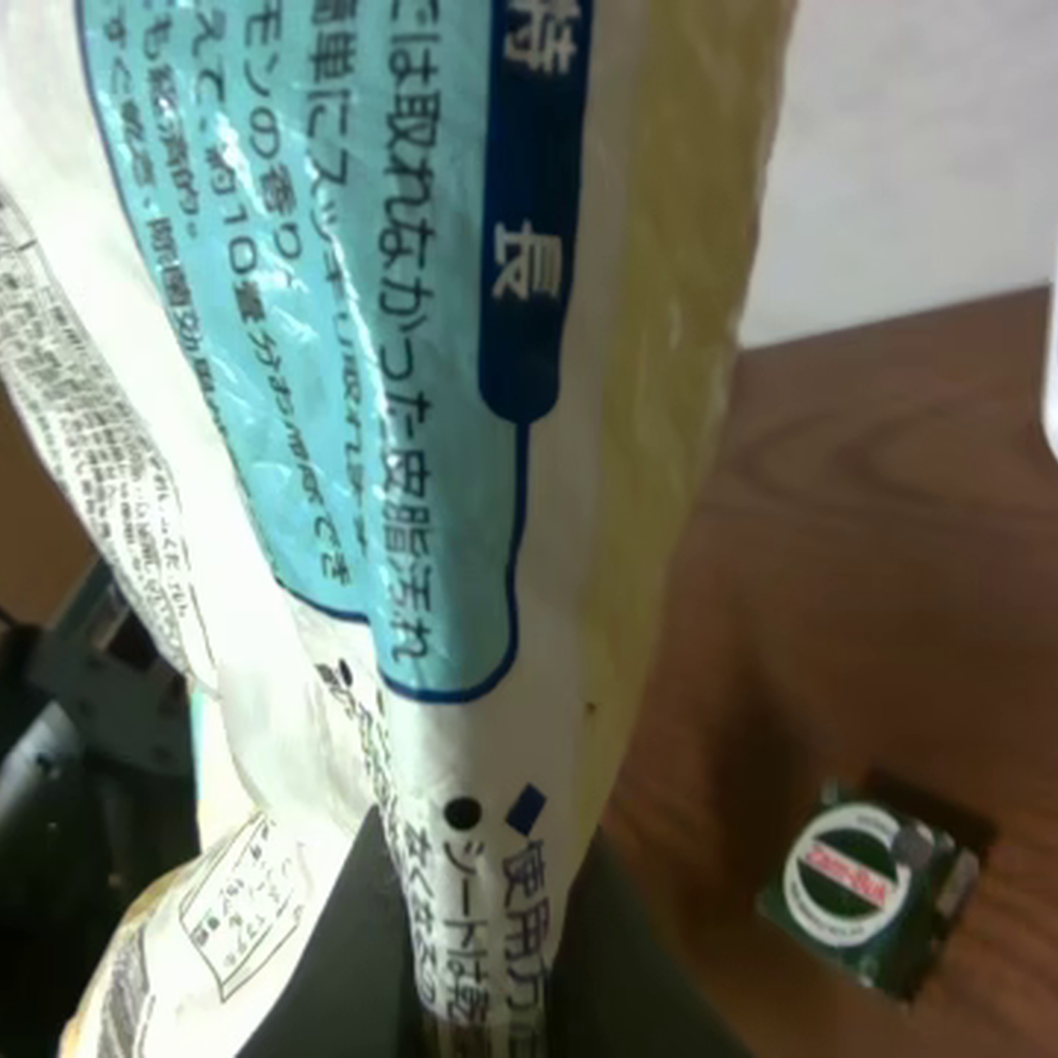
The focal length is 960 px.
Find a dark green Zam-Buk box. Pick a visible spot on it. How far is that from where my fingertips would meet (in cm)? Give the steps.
Where the fingertips would meet: at (450, 875), depth ≈ 9.5 cm
Dark green Zam-Buk box: at (877, 880), depth ≈ 36.1 cm
Ahead = object depth − fingertip depth = 36.1 − 9.5 = 26.6 cm
Right of the fingertips ≈ 16.2 cm
Down from the fingertips ≈ 10.0 cm
Distance = √(ahead² + right² + down²) = √(26.6² + 16.2² + 10.0²) = 32.7 cm
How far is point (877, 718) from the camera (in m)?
0.433
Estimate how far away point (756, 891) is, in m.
0.431
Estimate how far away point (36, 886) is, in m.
0.268
